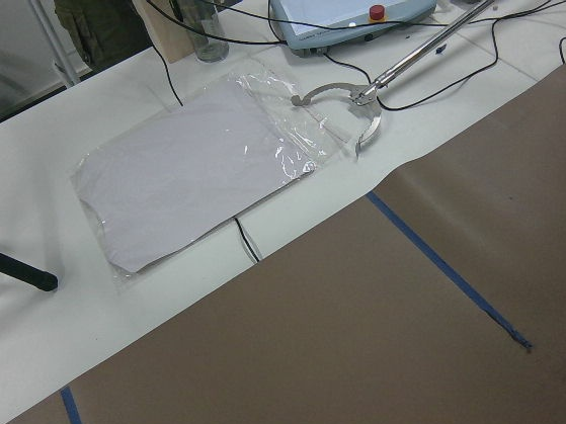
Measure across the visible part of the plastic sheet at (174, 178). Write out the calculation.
Actual size ≈ 38.0 cm
Edges: (100, 220), (299, 109)
Size in the image = sqrt((299 - 100)^2 + (220 - 109)^2) = 228 px
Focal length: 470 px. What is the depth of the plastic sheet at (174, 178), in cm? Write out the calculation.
Depth = focal length * actual size / size in the image = 470 * 38.0 / 228 = 78.3 cm
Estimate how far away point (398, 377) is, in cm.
45.3
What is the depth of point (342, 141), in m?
0.779
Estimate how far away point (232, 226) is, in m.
0.711
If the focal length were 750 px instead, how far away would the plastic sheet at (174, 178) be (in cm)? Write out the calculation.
Depth = focal length * actual size / size in the image = 750 * 38.0 / 228 = 125.0 cm
